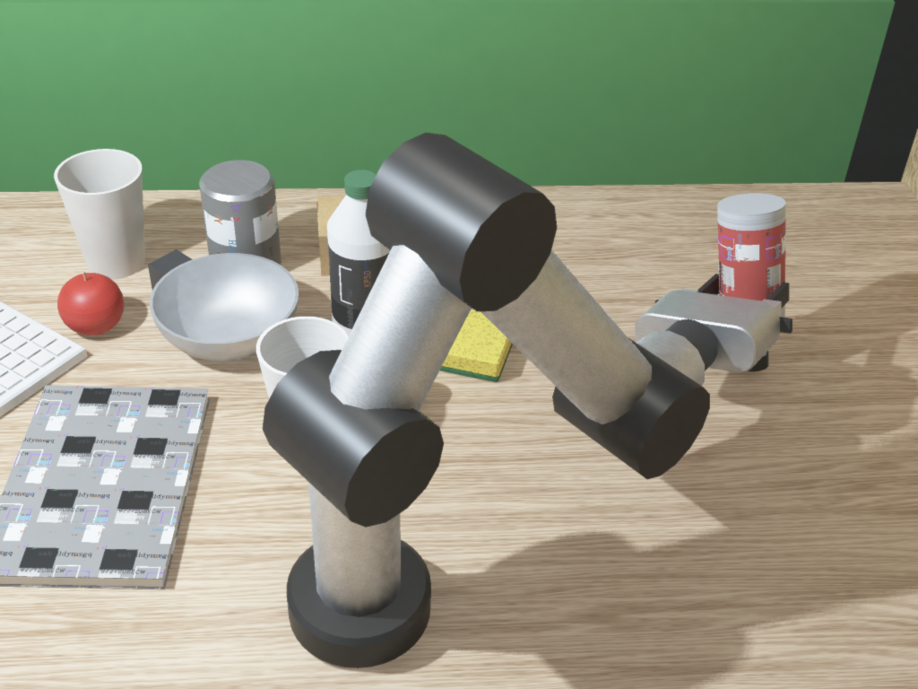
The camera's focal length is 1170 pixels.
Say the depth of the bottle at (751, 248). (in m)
1.054 meters

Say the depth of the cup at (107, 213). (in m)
1.153 meters

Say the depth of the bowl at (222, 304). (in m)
1.177 meters

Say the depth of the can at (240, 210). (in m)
1.150 meters

